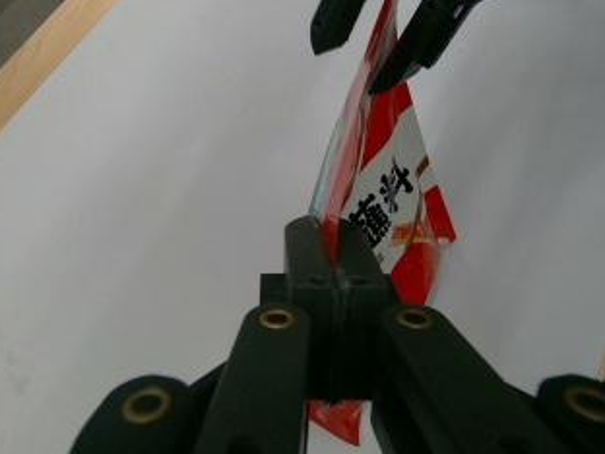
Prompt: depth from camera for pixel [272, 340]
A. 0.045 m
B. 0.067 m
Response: B.

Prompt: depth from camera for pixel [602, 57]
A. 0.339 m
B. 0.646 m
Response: A.

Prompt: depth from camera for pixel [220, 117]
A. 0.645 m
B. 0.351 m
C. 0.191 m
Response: B.

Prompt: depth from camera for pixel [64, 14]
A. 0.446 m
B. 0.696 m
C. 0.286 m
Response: A.

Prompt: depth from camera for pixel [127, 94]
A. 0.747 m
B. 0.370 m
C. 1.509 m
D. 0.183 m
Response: B.

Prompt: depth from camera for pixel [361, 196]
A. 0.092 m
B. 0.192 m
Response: B.

